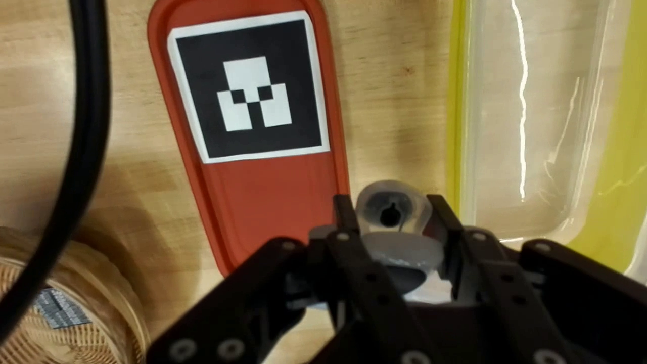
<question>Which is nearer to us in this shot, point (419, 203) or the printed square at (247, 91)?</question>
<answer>point (419, 203)</answer>
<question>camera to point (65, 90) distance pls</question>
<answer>26.3 cm</answer>
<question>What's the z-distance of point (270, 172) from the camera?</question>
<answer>28.0 cm</answer>
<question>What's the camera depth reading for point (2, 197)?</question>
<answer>30.3 cm</answer>
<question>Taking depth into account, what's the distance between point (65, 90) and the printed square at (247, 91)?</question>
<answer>13.2 cm</answer>
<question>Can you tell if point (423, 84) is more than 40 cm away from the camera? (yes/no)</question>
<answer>no</answer>
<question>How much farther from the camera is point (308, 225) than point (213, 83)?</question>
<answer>4.7 cm</answer>
